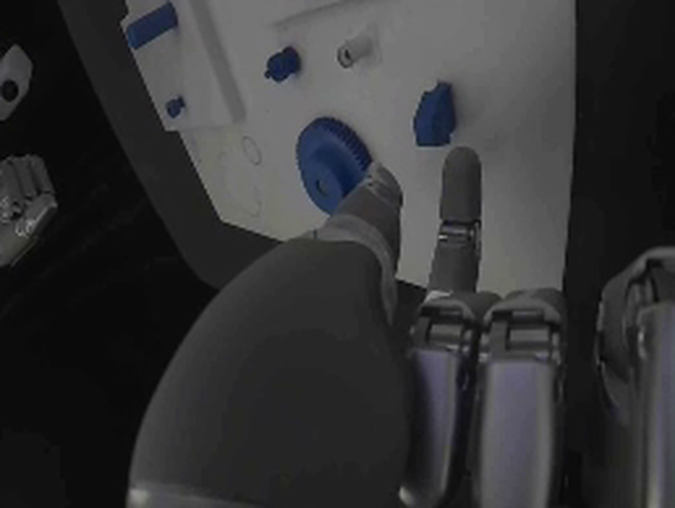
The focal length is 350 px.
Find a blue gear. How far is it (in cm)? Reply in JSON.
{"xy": [333, 158], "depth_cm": 21.0}
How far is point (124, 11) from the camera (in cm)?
29.0
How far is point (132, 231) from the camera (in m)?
1.16
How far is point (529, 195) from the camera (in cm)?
16.9
